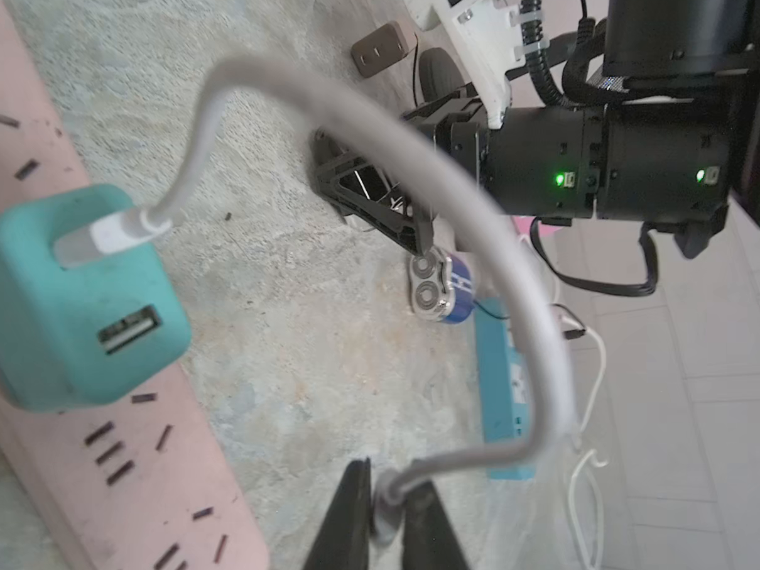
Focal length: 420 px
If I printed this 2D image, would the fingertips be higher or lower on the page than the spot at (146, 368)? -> Lower.
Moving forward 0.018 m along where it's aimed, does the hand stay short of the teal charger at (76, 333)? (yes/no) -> No.
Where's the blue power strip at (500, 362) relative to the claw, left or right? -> right
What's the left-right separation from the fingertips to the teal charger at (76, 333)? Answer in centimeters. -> left by 6.5
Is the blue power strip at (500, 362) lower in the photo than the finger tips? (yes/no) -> No.
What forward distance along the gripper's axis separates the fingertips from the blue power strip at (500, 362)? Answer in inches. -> 9.4
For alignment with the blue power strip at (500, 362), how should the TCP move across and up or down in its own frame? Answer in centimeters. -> right by 10.5 and down by 18.9
